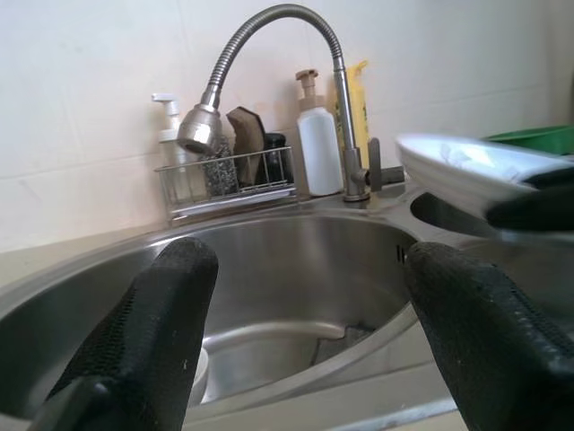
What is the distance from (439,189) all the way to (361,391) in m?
0.193

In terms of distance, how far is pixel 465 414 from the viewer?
0.250 feet

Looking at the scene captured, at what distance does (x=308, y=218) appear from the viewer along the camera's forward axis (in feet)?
1.589

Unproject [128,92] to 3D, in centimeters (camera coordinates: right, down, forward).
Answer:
(-23.9, -18.1, 54.3)

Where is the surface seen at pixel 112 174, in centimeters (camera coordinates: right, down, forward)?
(-27.2, -5.9, 56.0)

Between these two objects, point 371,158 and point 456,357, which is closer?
point 456,357

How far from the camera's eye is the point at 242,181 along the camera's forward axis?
21.02 inches

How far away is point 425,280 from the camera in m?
0.090

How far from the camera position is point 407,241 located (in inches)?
13.73

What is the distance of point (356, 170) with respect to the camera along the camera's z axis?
1.640 feet

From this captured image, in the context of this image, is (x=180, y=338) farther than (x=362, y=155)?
No

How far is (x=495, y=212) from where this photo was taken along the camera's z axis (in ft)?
0.779

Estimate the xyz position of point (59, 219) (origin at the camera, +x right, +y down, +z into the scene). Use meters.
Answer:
(-0.354, 0.010, 0.559)

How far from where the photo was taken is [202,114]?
1.148ft

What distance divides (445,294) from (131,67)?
0.580 meters

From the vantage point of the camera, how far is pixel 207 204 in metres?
0.520

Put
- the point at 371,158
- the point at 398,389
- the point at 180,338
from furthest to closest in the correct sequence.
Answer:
the point at 371,158 → the point at 398,389 → the point at 180,338

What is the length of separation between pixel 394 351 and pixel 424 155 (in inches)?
7.01

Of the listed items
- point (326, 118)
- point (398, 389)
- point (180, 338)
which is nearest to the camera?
point (180, 338)

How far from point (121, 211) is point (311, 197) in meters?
0.299

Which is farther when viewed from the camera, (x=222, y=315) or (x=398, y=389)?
(x=222, y=315)
